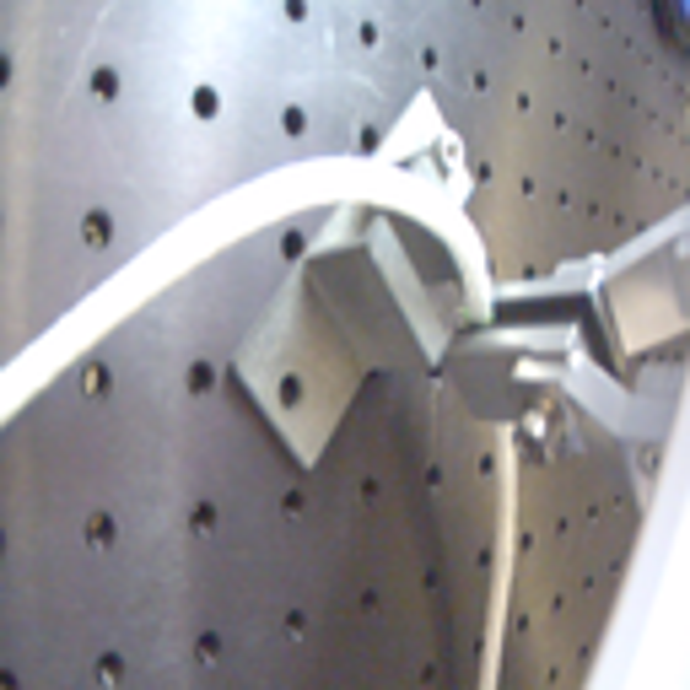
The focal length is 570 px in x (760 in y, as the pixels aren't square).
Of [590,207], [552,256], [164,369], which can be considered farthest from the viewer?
[590,207]

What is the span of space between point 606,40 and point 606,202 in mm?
60

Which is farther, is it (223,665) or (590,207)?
(590,207)

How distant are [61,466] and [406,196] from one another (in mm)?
82

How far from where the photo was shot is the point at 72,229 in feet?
0.349

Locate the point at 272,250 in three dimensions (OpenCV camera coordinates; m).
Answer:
(-0.019, -0.018, 0.135)

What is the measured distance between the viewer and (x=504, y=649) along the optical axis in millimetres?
190

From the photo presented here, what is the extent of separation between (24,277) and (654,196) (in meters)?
0.280

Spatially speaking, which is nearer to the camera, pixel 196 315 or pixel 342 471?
pixel 196 315

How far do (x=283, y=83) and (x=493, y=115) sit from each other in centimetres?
8.1

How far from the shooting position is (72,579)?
0.106 m

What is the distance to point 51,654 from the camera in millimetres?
103

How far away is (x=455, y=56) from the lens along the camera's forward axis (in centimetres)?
17.1

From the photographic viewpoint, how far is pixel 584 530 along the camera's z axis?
0.220 meters

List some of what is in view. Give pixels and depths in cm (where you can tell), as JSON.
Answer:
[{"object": "cable", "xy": [164, 283]}, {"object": "fixture", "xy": [336, 309], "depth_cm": 13.9}]

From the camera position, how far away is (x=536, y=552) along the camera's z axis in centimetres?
19.9

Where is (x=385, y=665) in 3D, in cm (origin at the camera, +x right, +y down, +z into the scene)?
(1.0, 7.0, 15.7)

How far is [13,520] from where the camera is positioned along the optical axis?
9.9 cm
